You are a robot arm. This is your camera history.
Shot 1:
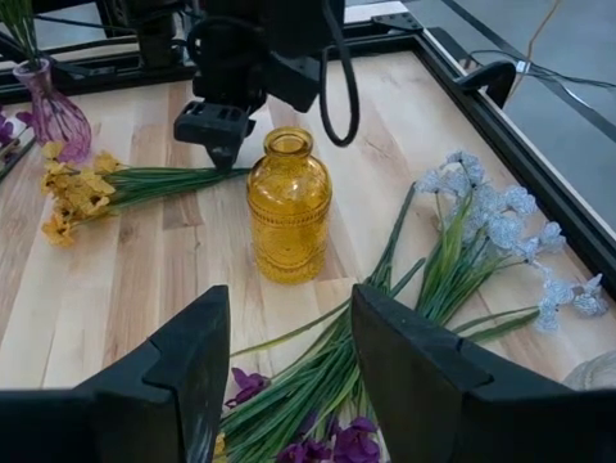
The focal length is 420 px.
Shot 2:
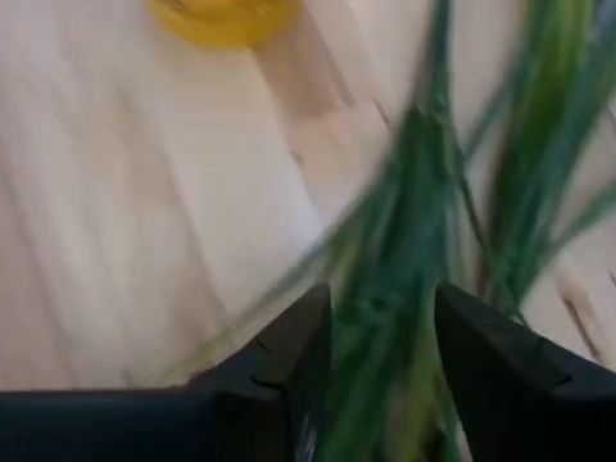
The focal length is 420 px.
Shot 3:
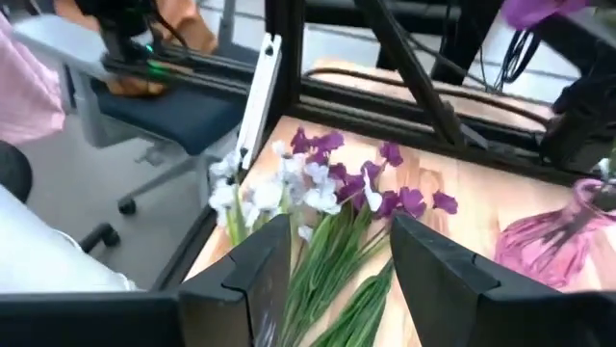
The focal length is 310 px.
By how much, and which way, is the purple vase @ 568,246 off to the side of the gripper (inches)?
Right 7.8 inches.
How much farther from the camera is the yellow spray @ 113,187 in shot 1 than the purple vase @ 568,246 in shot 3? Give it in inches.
7.1 inches.
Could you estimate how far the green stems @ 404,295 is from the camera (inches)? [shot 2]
6.0 inches.
